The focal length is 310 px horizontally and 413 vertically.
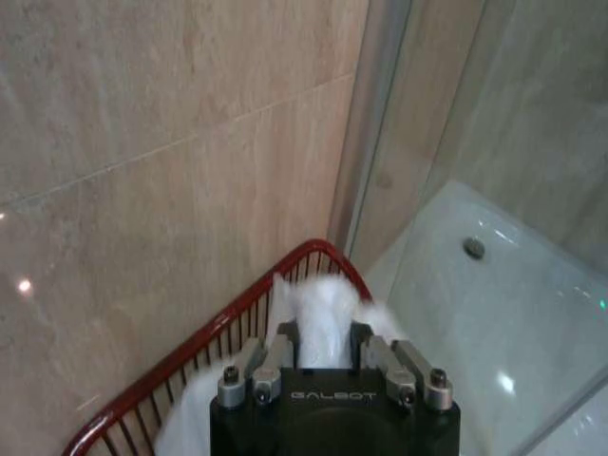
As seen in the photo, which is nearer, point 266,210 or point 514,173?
point 266,210

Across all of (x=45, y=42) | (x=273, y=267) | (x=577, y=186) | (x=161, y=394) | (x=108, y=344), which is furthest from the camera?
(x=577, y=186)

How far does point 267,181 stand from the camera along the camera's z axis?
14.45 inches

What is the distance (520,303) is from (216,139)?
1.06 meters

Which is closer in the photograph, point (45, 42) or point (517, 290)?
point (45, 42)

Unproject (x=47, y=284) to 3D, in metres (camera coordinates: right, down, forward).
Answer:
(-0.194, 0.031, 0.218)

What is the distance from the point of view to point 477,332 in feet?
2.89

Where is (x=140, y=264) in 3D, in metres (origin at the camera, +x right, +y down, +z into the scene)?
(-0.158, 0.025, 0.276)

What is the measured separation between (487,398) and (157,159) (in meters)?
0.84

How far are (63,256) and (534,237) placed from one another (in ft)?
4.41

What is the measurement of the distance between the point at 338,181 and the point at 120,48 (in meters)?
0.33

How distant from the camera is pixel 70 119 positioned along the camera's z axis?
0.618 feet

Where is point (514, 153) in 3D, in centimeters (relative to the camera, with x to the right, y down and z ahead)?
(69.3, -19.4, 106.1)

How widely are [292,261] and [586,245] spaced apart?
3.605 ft

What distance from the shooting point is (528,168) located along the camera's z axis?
3.437 feet

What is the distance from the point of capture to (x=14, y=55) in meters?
0.16

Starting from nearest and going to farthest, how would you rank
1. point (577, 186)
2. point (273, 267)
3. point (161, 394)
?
point (161, 394) → point (273, 267) → point (577, 186)

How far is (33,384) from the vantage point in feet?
0.80

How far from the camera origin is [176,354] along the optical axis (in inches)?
13.98

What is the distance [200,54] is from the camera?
0.24m

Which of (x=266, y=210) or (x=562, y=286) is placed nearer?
(x=266, y=210)

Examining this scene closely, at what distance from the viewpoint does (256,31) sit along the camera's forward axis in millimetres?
267

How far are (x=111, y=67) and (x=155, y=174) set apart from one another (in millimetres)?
71
